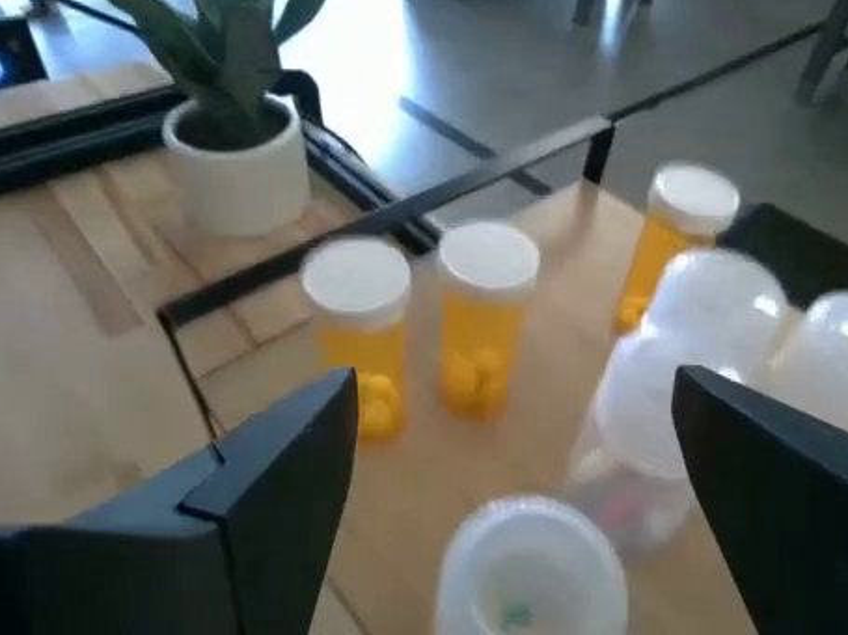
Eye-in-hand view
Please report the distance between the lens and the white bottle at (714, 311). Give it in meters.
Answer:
0.154 meters
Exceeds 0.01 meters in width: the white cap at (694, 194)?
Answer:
yes
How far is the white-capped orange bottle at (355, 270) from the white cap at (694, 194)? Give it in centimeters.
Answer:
10.7 centimeters
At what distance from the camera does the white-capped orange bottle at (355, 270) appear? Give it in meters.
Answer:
0.149 meters
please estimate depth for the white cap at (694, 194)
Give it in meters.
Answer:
0.187 meters
